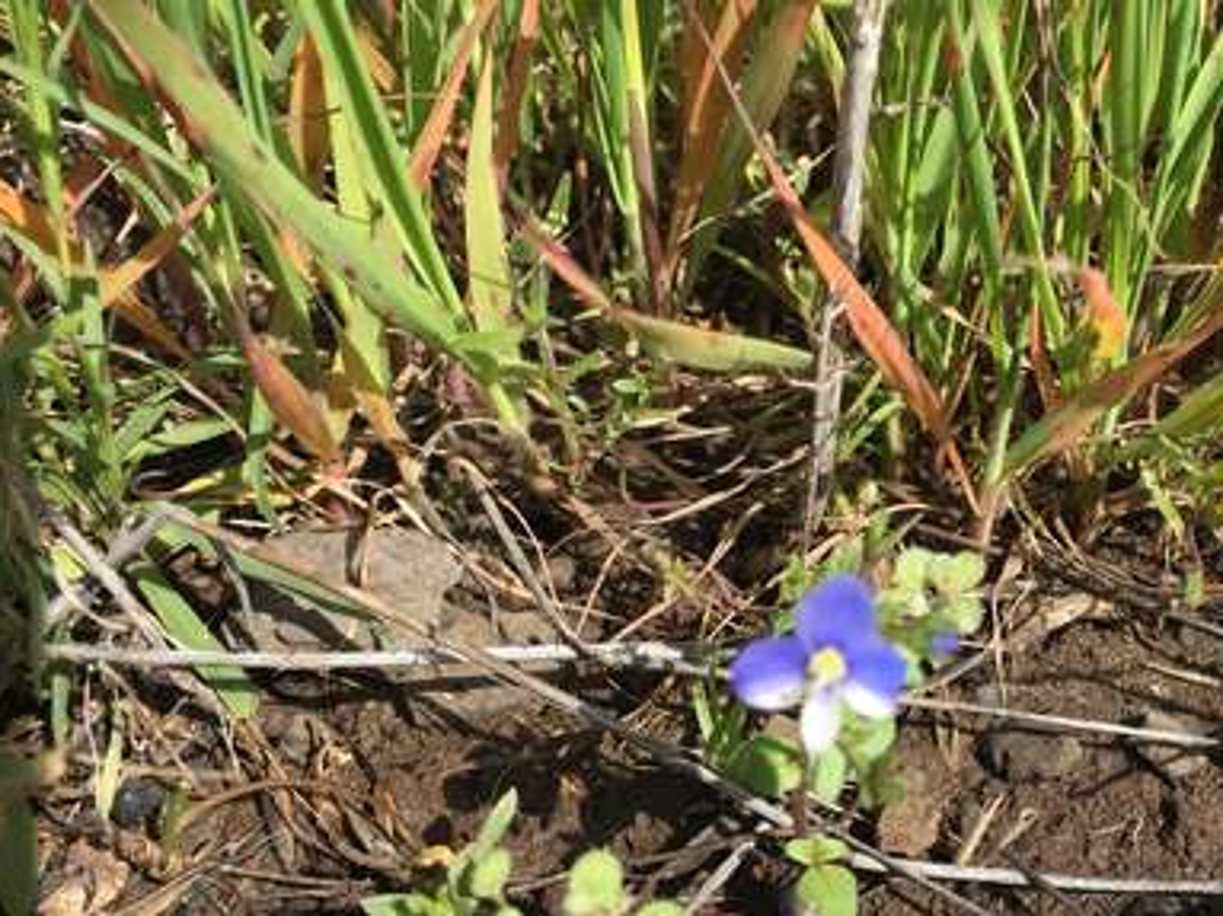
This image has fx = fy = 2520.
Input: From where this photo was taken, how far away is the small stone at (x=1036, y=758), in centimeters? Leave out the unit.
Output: 17.5
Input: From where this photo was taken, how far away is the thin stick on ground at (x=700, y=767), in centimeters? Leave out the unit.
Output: 16.9
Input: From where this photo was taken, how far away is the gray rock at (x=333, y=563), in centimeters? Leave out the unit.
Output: 18.1
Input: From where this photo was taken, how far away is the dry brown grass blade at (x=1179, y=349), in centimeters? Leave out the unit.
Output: 16.0
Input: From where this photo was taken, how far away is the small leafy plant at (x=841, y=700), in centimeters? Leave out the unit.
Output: 14.7
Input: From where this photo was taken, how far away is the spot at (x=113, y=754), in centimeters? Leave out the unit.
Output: 17.5
